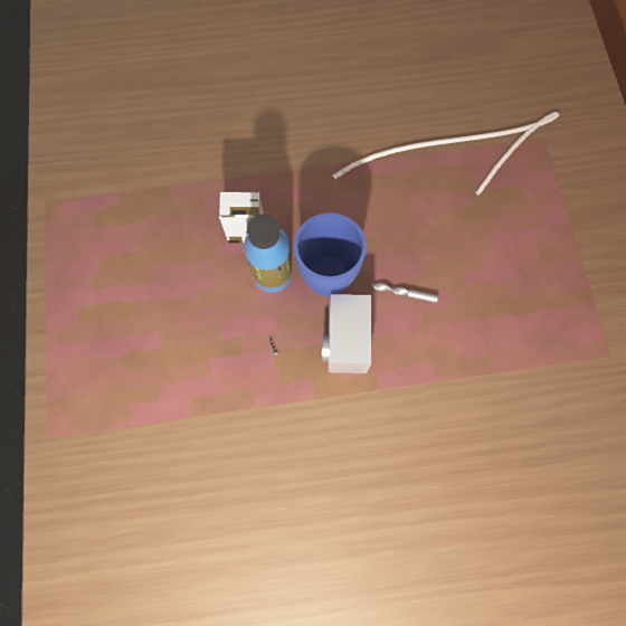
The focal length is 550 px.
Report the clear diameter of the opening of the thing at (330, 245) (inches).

2.5

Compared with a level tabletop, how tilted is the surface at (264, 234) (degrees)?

0

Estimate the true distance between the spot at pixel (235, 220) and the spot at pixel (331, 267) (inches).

4.7

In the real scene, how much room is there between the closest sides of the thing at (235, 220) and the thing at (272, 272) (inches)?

0.7

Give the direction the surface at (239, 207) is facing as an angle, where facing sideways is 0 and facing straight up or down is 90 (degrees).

90

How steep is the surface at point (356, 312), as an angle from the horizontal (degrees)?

0

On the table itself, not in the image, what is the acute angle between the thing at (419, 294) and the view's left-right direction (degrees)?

13

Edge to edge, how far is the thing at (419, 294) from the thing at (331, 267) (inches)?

0.9

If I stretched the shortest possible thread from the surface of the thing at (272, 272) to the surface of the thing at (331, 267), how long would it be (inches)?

0.2

